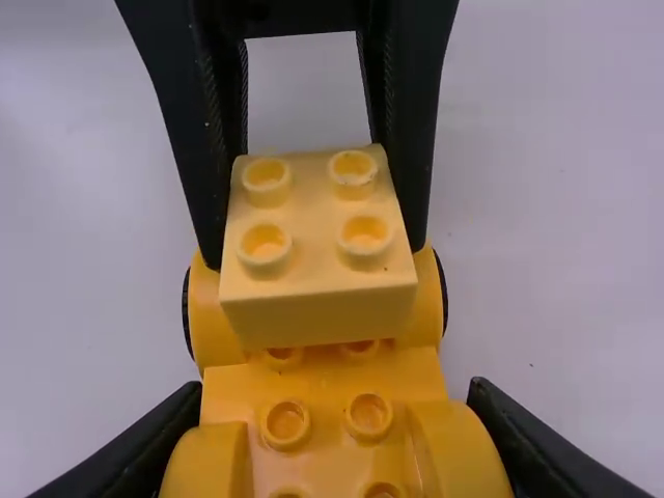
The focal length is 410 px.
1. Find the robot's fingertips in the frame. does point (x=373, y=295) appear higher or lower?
Higher.
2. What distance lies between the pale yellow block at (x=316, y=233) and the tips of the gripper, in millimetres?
Roughly 44 millimetres.
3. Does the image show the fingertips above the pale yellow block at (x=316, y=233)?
No.
